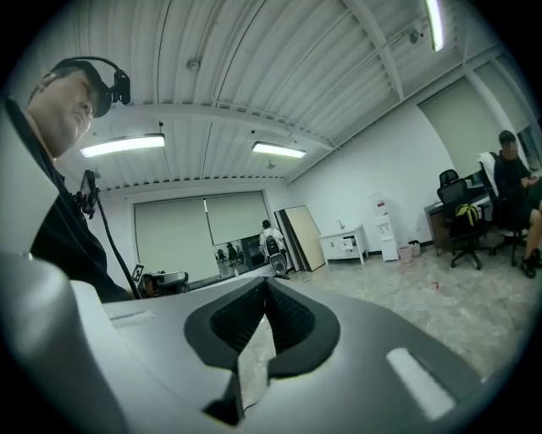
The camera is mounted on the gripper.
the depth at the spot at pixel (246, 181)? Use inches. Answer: Around 142.6 inches
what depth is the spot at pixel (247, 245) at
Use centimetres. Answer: Around 335.7 centimetres
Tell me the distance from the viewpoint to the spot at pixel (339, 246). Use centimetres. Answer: Around 276.1 centimetres
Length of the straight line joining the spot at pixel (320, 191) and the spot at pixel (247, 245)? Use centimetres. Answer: Around 255.4 centimetres
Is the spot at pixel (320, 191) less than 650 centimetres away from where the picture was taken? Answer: Yes
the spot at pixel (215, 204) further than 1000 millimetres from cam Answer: Yes
